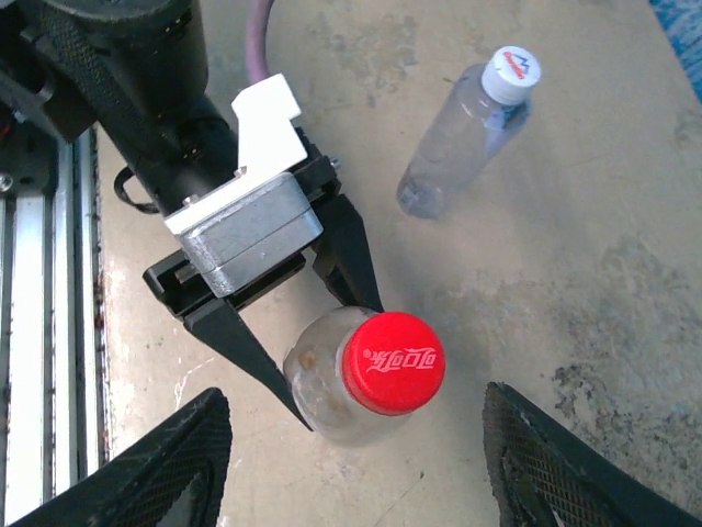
So how far is the red-capped bottle at (313, 384) from the spot at pixel (115, 161)?
Answer:
12.7 inches
What distance separates the red-capped bottle at (313, 384) from the camera?
Answer:
6.9 inches
From the camera's point of view, is the spot at pixel (115, 161) or the spot at pixel (137, 41) farther away?
Answer:
The spot at pixel (115, 161)
Estimate how far from the lens the spot at pixel (420, 123) is.
Answer:
18.1 inches
i need the depth for the spot at pixel (199, 372)
Answer:
13.6 inches
At what distance from the camera does the spot at pixel (176, 53) appear?
Answer:
6.5 inches
From this vantage point, how far off is the spot at pixel (338, 42)?
Answer:
18.7 inches
